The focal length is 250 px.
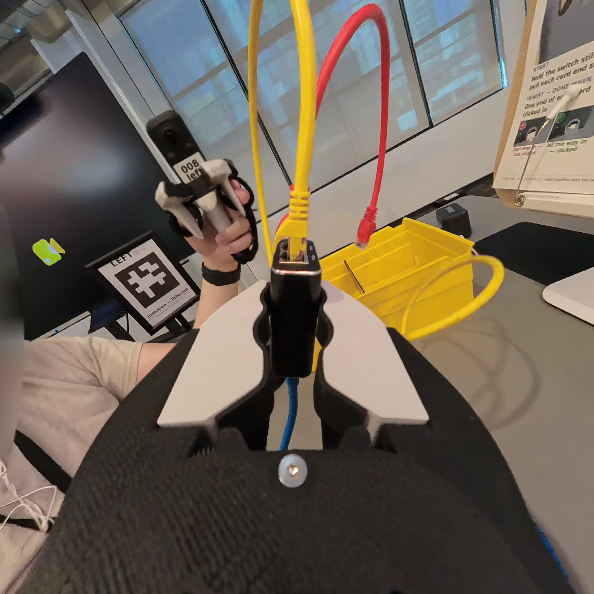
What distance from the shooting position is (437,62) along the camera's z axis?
2364mm

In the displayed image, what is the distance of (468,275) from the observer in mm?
331

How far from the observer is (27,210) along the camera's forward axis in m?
1.380

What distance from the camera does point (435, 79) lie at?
2419mm

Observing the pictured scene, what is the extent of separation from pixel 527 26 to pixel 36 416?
2.416 ft

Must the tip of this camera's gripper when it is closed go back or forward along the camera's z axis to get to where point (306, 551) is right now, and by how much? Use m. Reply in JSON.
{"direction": "back", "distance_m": 0.105}

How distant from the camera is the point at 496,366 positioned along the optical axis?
277 millimetres

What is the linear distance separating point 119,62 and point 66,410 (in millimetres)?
3184

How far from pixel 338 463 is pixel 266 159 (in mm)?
3027

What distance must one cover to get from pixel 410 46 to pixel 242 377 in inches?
134.58

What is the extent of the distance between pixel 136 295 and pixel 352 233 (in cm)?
249.2

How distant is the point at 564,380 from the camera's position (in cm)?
23.6

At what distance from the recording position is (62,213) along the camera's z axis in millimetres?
1387

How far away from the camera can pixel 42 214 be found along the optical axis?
54.74 inches

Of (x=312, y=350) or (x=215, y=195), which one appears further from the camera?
(x=215, y=195)

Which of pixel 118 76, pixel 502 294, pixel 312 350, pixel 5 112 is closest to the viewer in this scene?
pixel 312 350

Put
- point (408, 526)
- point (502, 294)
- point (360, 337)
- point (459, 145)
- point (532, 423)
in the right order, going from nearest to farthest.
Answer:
point (408, 526) < point (360, 337) < point (532, 423) < point (502, 294) < point (459, 145)

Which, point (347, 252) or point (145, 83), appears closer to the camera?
point (347, 252)

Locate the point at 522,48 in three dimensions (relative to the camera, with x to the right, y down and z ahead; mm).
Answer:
(234, -258, 258)

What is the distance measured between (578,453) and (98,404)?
57.1 cm

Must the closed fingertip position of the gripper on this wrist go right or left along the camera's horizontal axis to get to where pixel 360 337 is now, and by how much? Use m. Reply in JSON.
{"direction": "right", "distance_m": 0.024}

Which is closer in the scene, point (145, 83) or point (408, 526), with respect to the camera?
point (408, 526)

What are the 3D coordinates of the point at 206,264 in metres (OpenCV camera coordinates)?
(-0.132, -0.048, 0.363)

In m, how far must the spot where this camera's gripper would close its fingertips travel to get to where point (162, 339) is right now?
1.940

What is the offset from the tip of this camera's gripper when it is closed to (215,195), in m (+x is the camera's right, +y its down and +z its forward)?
(-0.100, -0.118, 0.164)

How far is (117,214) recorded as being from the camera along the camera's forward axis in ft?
4.566

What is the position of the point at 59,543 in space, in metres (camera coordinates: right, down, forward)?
(-0.042, 0.044, 0.044)
